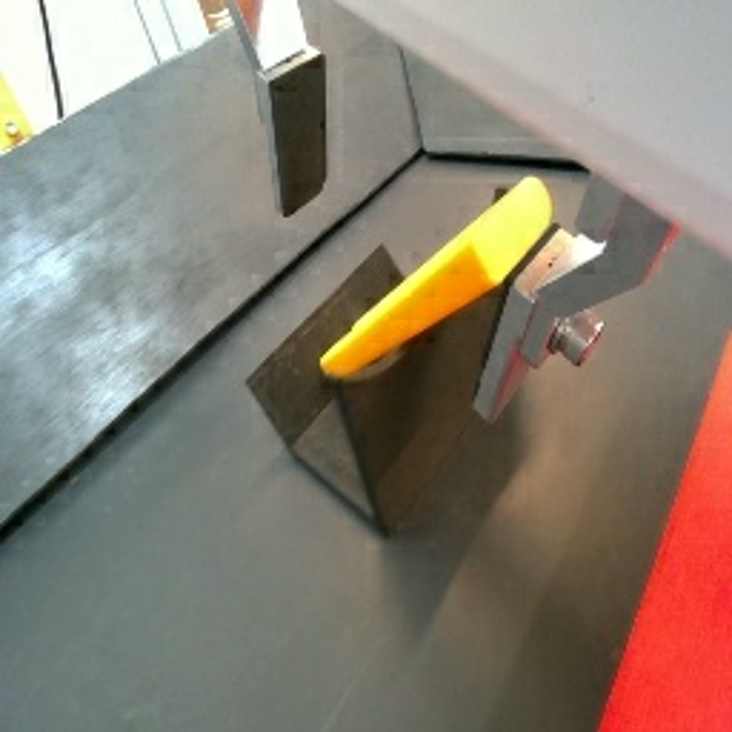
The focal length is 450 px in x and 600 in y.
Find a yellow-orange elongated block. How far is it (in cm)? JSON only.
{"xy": [484, 253], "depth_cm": 14.4}
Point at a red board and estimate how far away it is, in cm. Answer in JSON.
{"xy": [676, 676], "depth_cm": 10.4}
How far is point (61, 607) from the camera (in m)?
0.250
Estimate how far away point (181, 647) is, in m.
0.211
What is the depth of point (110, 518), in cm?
28.4
